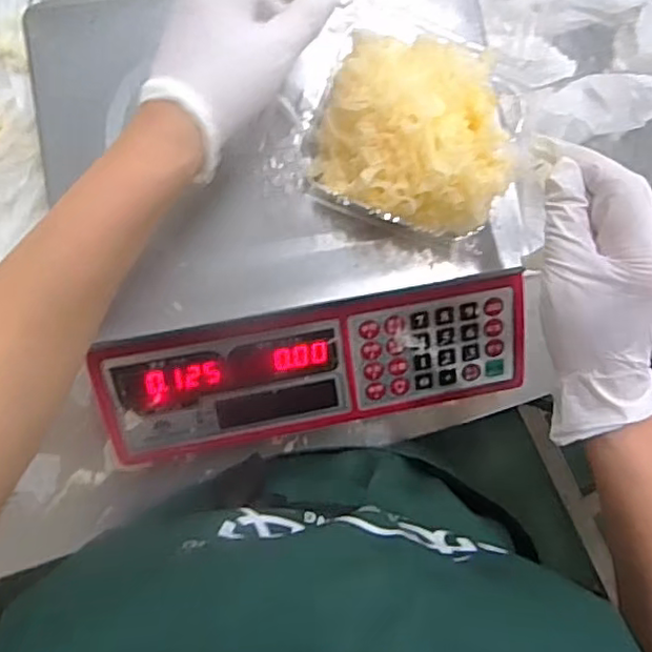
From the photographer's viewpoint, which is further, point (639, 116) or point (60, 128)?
point (639, 116)

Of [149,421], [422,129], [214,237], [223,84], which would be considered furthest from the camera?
[149,421]

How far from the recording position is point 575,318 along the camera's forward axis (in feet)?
0.982

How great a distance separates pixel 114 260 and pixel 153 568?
135 mm

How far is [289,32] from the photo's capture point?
0.312 m

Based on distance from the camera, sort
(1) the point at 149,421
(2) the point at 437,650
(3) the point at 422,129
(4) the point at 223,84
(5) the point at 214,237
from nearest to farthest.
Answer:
(2) the point at 437,650 → (4) the point at 223,84 → (3) the point at 422,129 → (5) the point at 214,237 → (1) the point at 149,421

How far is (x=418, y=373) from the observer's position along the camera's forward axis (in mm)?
471

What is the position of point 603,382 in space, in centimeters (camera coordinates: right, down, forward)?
(13.2, 2.6, 30.4)

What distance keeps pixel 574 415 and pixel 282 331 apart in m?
0.200

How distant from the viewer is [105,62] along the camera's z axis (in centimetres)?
41.1

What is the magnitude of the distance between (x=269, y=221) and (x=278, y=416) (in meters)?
0.150

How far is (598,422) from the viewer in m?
0.312

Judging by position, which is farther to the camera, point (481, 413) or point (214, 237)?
point (481, 413)

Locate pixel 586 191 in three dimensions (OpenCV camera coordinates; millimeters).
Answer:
(127, -66, 302)

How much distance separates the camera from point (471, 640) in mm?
234

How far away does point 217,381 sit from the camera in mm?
453

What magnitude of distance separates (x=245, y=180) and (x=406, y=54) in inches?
4.97

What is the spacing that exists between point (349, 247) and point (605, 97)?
28.8cm

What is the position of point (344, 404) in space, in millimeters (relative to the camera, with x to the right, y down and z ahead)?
(15, 54, 473)

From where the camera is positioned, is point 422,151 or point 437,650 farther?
point 422,151

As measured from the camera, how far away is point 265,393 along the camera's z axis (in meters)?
0.465

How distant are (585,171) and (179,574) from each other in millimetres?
252

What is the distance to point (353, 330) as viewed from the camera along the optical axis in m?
0.445
